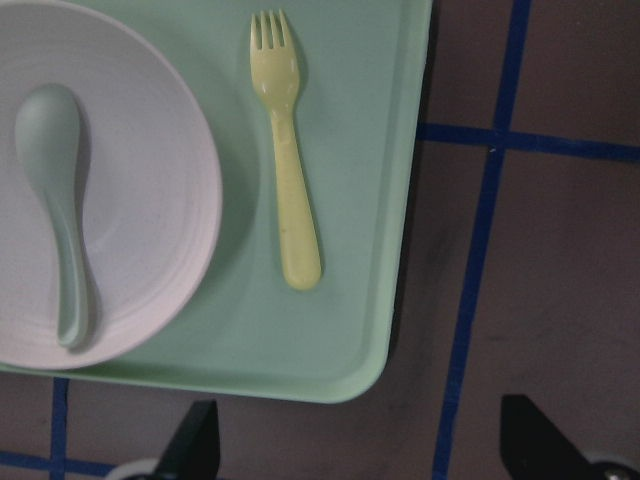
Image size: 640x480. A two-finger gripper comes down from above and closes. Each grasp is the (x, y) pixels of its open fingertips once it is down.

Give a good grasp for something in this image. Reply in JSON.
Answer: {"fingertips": [[0, 157], [103, 171]]}

